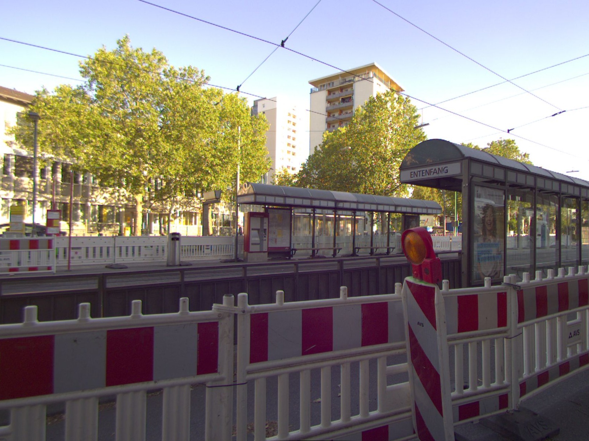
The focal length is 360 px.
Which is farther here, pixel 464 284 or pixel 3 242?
pixel 3 242

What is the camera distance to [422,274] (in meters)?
5.90

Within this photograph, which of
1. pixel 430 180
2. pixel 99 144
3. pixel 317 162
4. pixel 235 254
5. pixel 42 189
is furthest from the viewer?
pixel 317 162

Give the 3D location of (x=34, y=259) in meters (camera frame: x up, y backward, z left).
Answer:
(-1.17, -11.59, 7.98)

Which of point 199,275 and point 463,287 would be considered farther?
point 199,275

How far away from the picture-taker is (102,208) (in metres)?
40.5

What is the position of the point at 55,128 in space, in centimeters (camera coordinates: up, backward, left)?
(618, -2627, 1661)

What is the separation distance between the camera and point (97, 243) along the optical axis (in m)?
12.5

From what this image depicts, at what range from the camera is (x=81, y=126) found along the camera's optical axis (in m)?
28.0

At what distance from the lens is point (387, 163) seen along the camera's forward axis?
4477cm

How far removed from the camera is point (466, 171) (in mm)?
6593

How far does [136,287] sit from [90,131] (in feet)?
79.9

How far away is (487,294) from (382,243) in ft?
43.7

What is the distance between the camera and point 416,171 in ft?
24.3

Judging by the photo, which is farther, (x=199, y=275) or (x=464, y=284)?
(x=199, y=275)

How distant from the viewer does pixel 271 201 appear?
15.3m

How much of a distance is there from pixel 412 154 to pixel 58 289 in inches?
340

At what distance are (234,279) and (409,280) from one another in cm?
584

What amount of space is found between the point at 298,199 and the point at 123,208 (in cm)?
3322

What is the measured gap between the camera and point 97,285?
930cm

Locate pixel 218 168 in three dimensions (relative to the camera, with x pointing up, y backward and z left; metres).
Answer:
(4.57, -33.63, 6.89)

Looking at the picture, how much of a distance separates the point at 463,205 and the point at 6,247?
11.1m

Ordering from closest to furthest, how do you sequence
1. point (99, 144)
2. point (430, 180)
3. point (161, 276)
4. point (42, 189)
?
point (430, 180) < point (161, 276) < point (99, 144) < point (42, 189)
